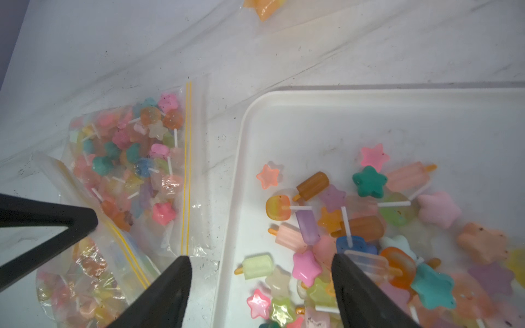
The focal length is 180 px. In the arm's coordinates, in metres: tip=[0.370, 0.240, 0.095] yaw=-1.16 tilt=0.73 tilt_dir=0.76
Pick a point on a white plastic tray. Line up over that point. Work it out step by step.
White plastic tray: pixel (307, 131)
Spot straight below the gripper: (283, 238)
Offset right in the picture ≈ 0.024 m
Offset up in the picture ≈ 0.091 m
Picture right, in the arm's axes = (cos(yaw), sin(yaw)) = (cos(-1.16), sin(-1.16)) = (0.399, -0.917)
Picture up, in the arm's axes = (-sin(yaw), cos(yaw)) = (0.917, 0.399)
Move = offset right × picture right + offset up × picture up = 0.024 × (0.399, -0.917) + 0.091 × (0.917, 0.399) = (0.093, 0.014) m
Goal = tip + move = (0.370, 0.240) + (0.093, 0.014) = (0.463, 0.254) m
Length of the move = √(0.093² + 0.014²) = 0.094 m
Already lined up (within 0.02 m)? 0.094 ≥ 0.02, so no
